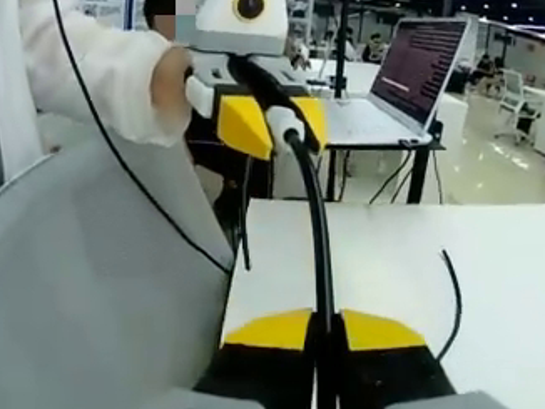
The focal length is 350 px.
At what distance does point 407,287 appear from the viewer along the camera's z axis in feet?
1.528

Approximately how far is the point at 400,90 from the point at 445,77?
17.3cm

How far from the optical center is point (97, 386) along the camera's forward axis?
25.0 centimetres

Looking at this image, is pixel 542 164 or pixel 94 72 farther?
pixel 542 164

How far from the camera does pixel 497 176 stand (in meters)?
2.670

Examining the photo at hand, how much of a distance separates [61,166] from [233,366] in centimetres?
28.0

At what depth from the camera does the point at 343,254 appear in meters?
0.544

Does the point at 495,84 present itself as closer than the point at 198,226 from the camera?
No

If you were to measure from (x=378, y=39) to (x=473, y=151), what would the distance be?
2.075m

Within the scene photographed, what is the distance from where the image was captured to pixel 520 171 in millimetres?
2764

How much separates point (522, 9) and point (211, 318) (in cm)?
603.6

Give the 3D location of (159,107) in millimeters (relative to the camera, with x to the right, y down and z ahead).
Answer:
(-112, -90, 322)

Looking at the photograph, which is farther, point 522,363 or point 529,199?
point 529,199

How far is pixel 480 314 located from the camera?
401 mm

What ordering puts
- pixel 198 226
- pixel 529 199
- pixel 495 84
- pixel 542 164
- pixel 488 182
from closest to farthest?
pixel 198 226 → pixel 529 199 → pixel 488 182 → pixel 542 164 → pixel 495 84

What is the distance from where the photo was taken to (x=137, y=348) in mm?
310

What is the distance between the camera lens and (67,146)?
0.294 m

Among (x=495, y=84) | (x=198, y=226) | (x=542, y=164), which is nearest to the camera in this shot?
(x=198, y=226)

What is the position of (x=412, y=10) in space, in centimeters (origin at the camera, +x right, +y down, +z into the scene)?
(181.8, -258.6, 393.2)

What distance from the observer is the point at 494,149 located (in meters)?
3.318

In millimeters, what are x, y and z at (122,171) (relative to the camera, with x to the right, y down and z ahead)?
(-163, -31, 357)

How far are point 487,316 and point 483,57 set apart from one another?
548.4 centimetres

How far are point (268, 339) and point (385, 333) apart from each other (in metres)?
0.032
